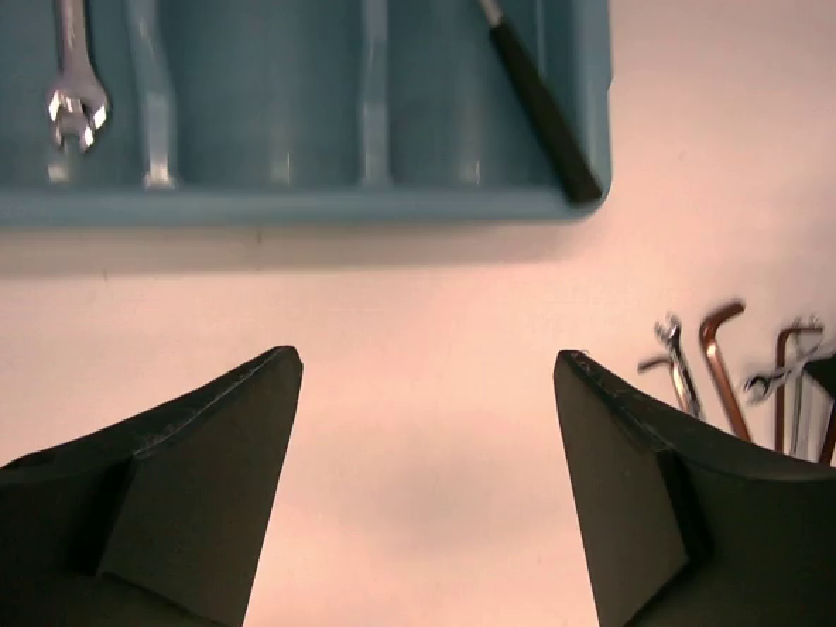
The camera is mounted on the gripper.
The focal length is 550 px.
Query: From the camera's view, does the hammer located at (533, 95) sit to the right or to the left of the tray located at (283, 206)?
Result: right
Query: Looking at the frame, which way is the hammer located at (533, 95) from the tray located at (283, 206), up or down?
Result: up
